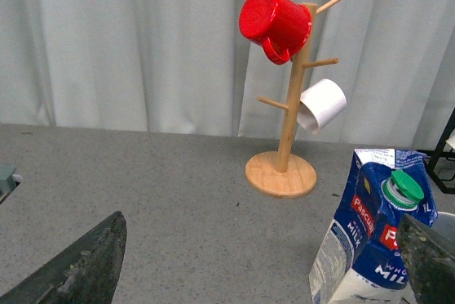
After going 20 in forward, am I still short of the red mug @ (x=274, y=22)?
No.
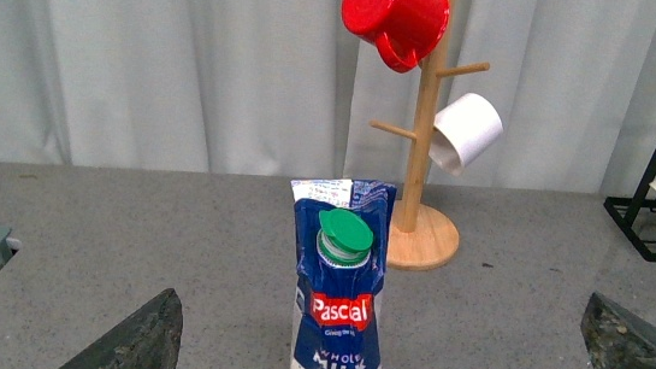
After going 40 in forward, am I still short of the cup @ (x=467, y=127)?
No.
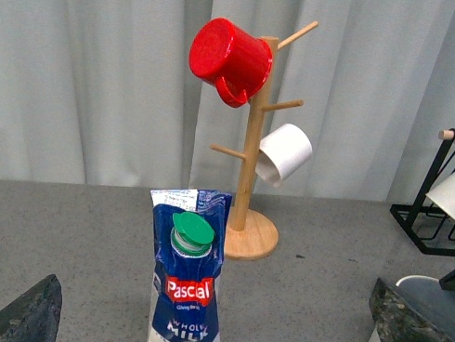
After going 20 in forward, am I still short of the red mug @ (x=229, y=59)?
No.
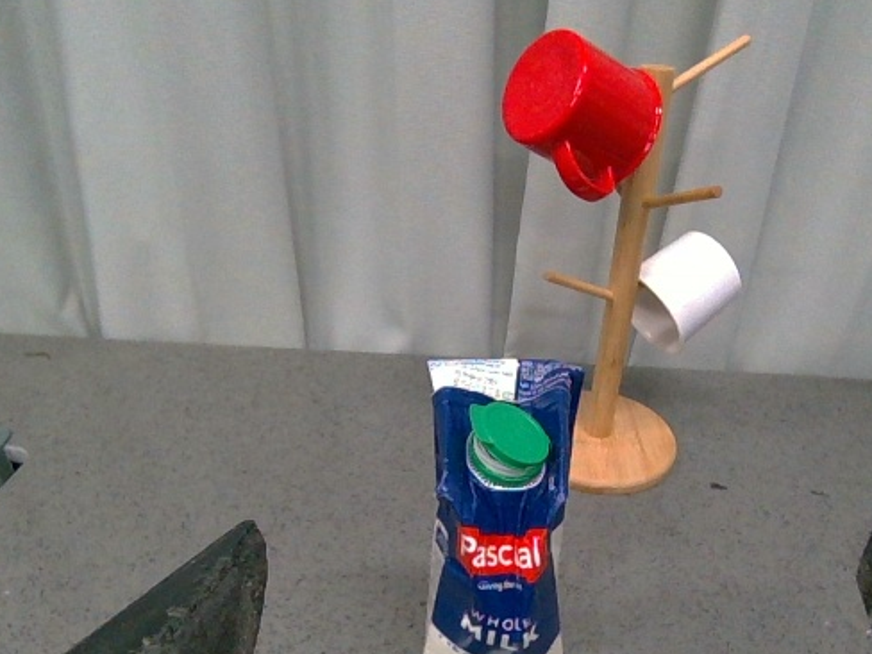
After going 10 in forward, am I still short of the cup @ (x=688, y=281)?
Yes.
